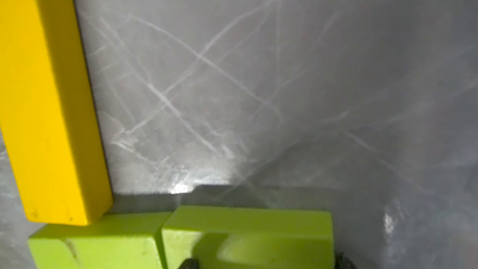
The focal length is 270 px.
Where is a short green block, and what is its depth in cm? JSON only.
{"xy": [263, 253], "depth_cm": 8.9}
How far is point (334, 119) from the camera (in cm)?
8.9
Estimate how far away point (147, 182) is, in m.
0.110
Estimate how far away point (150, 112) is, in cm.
10.2
